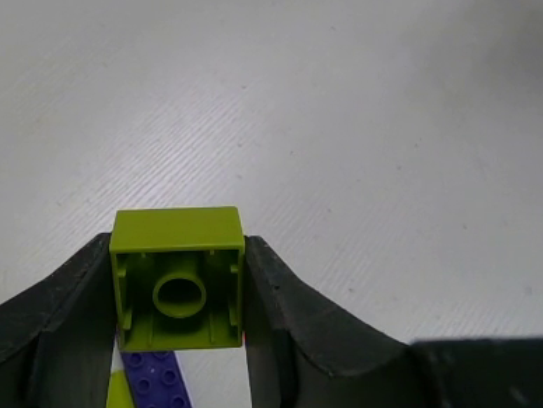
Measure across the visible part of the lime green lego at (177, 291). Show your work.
Actual span ≈ 3.6 cm
Edges: (175, 208), (180, 349)
Span in the image = √((180 - 175)² + (349 - 208)²) = 141 px
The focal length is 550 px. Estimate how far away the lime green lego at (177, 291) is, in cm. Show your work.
Distance = focal length · actual span / span in the image = 550 · 3.6 / 141 = 14.0 cm
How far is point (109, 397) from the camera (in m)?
0.310
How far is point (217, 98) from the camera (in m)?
0.416
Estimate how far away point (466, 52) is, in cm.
46.3
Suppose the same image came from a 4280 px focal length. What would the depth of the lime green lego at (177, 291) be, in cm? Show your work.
Distance = focal length · actual span / span in the image = 4280 · 3.6 / 141 = 109.3 cm
